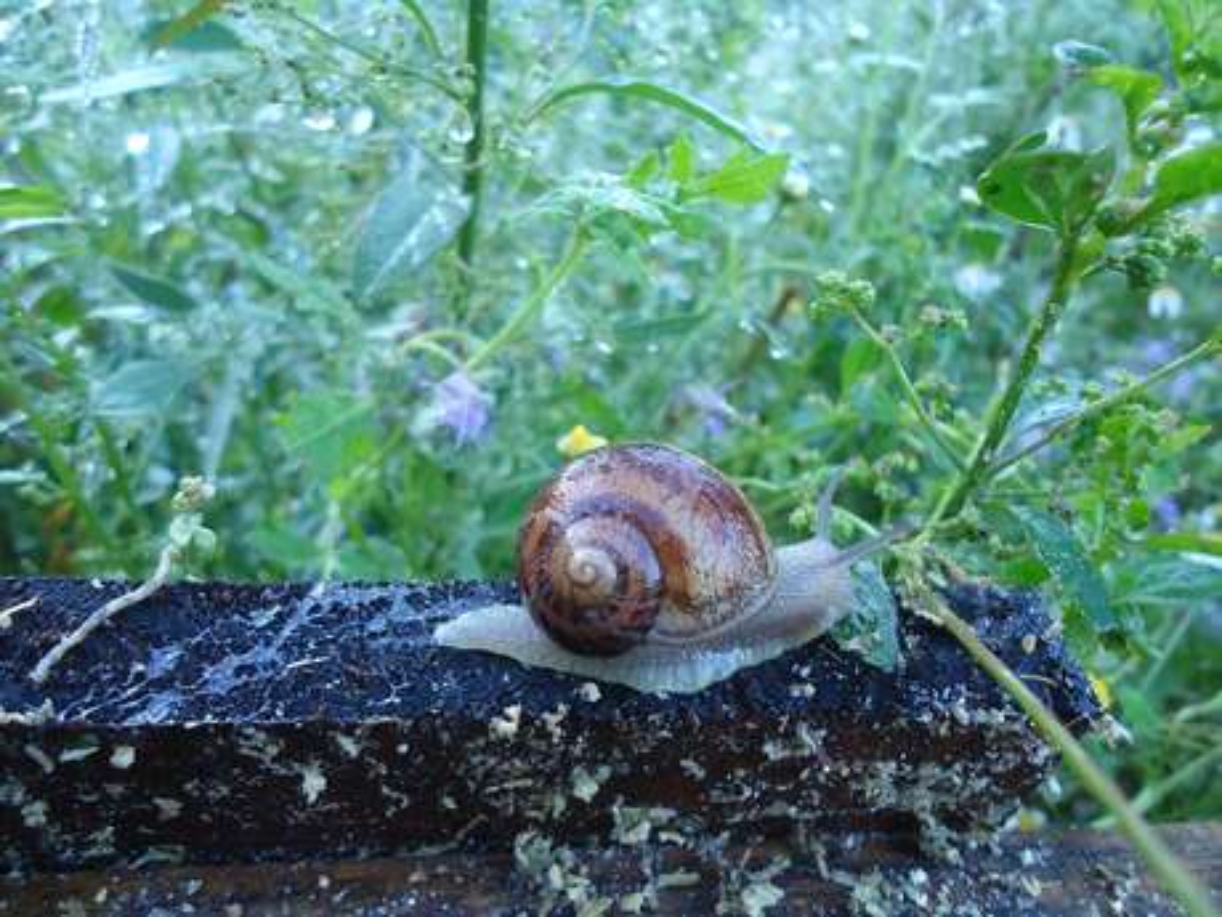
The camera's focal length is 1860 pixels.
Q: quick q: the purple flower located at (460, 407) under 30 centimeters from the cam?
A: no
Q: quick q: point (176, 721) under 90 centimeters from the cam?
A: yes
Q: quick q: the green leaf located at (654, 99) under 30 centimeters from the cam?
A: no
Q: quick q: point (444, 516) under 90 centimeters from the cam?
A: yes
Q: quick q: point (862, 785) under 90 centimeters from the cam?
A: yes
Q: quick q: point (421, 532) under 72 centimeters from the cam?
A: yes
